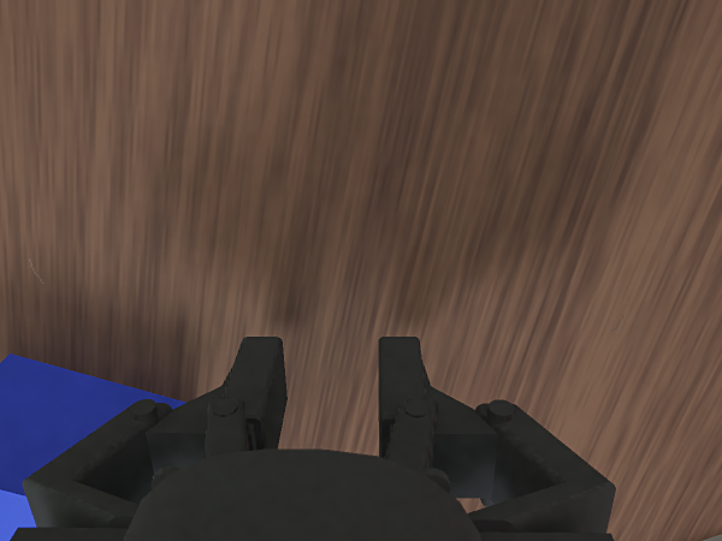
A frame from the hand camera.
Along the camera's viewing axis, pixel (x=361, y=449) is 17.1 centimetres out.
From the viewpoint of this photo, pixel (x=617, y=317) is 15.2 centimetres away.
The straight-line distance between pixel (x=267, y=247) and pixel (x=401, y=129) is 4.2 centimetres.
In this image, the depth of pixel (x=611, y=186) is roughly 13.8 centimetres.
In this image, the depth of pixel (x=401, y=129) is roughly 13.4 centimetres.
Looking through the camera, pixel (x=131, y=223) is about 14.4 centimetres away.
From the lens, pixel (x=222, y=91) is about 13.1 centimetres away.
